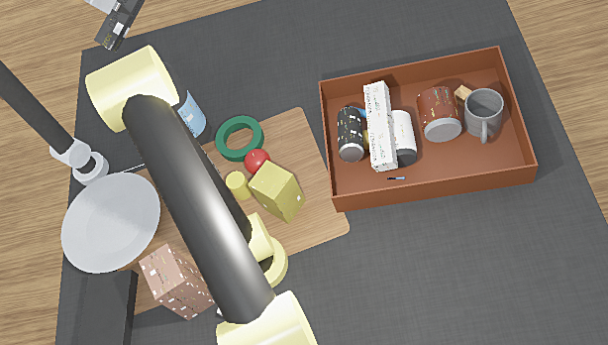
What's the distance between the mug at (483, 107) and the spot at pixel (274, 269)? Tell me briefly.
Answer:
About 573 millimeters, straight-line.
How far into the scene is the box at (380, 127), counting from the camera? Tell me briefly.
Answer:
It's roughly 1174 millimeters from the lens.
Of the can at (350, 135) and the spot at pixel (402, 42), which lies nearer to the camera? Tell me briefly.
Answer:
The can at (350, 135), by the look of it.
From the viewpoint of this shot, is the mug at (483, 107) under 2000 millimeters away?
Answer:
Yes
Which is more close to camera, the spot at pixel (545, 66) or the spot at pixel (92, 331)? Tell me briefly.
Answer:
The spot at pixel (92, 331) is nearer the lens.
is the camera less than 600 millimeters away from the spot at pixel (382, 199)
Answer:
No
